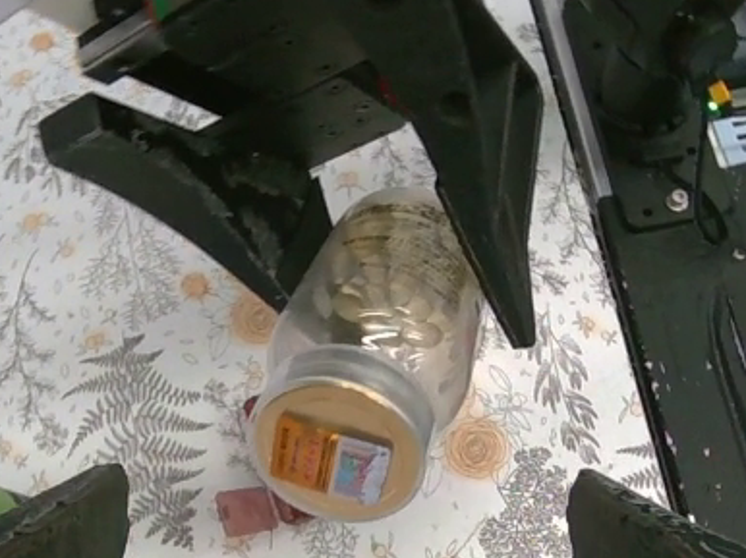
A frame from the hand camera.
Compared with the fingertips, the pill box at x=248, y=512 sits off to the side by 6.1 centimeters left.
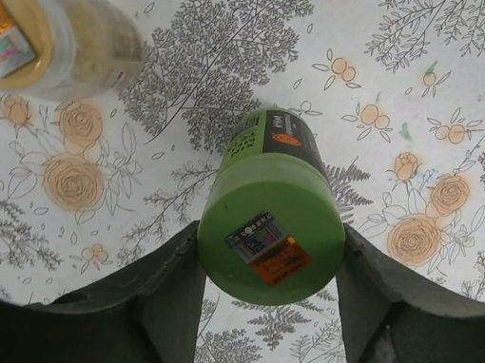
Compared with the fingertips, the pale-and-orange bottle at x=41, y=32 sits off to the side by 8.1 centimeters left.
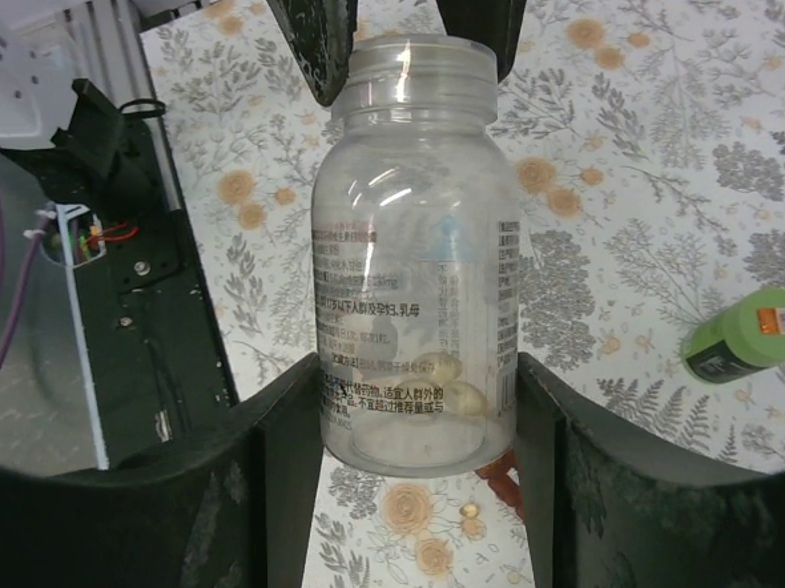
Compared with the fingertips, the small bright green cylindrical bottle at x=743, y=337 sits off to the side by 21.3 centimeters right.
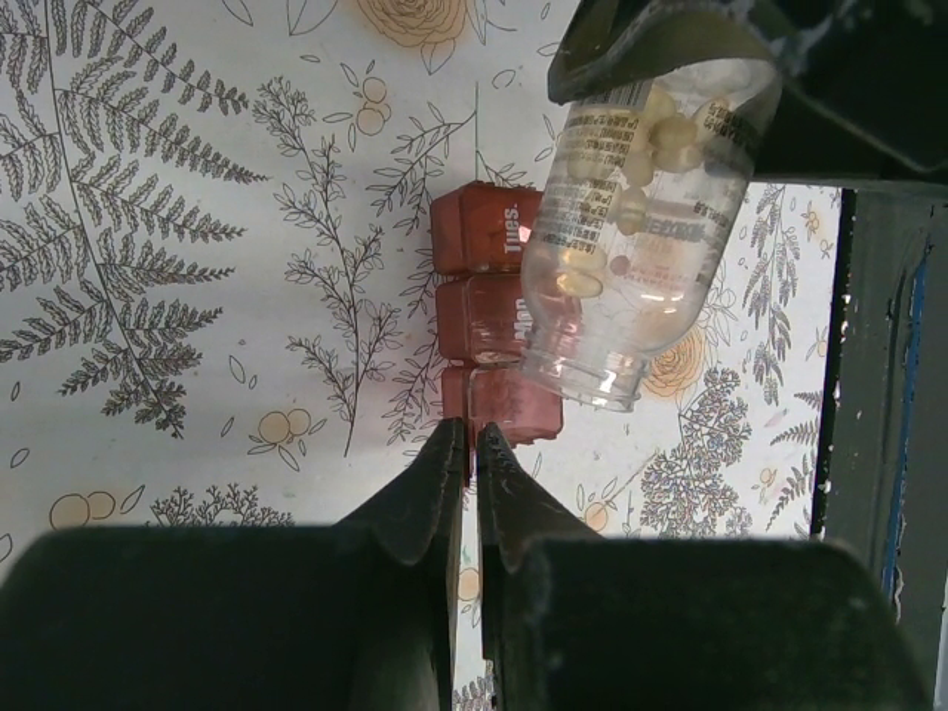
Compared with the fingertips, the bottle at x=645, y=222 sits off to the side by 4.1 centimeters right.
